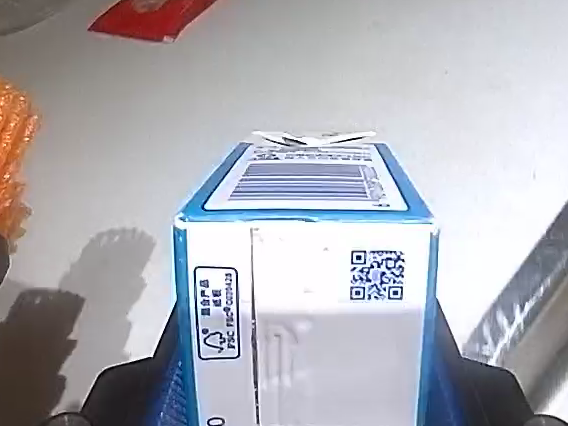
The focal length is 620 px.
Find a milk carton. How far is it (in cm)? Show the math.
Pixel: (307, 334)
Edges: (179, 329), (433, 340)
Span in pixels = √((433 − 179)² + (340 − 329)²) = 254 px
Real span ≈ 4.0 cm
Distance = focal length × real span / span in pixels = 620 × 4.0 / 254 = 9.8 cm
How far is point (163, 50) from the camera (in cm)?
42.6
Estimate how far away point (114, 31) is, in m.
0.452
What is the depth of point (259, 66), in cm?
39.2
